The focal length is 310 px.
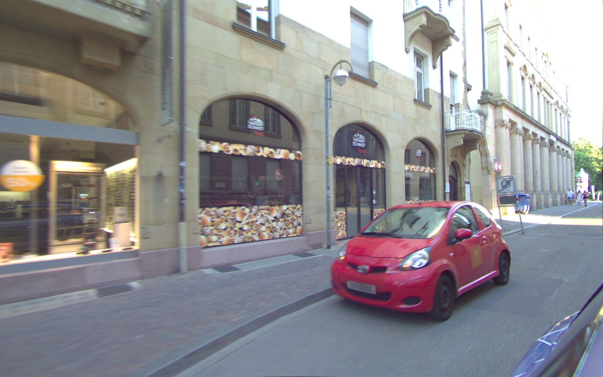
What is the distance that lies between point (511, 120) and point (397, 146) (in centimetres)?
1451

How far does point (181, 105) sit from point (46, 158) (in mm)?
14295

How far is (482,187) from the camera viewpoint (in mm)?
21179

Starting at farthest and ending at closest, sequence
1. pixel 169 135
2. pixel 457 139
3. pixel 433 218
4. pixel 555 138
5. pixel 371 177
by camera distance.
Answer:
1. pixel 555 138
2. pixel 457 139
3. pixel 371 177
4. pixel 433 218
5. pixel 169 135

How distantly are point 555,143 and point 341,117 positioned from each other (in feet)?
112

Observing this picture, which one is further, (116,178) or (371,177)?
(371,177)

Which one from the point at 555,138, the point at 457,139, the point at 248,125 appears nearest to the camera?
the point at 248,125

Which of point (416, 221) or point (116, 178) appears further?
point (116, 178)

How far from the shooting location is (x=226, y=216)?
6889 mm

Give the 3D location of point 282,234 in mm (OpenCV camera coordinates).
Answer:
(-389, 1218, 7928)

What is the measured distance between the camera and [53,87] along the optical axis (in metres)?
5.86

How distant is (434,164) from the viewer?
1413 cm

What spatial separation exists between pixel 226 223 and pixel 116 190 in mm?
3511

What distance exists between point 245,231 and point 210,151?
1942 millimetres

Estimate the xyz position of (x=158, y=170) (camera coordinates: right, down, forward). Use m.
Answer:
(-2.57, -0.26, 5.78)

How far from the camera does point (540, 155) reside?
27227 mm

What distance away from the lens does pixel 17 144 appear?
9796 mm

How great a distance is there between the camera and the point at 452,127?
47.7 feet

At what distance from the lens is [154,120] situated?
227 inches

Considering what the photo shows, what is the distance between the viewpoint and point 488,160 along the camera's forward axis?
773 inches

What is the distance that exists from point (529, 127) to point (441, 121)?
55.3ft

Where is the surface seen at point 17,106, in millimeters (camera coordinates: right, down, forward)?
(-5456, -1465, 6069)

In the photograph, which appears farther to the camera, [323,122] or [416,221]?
[323,122]
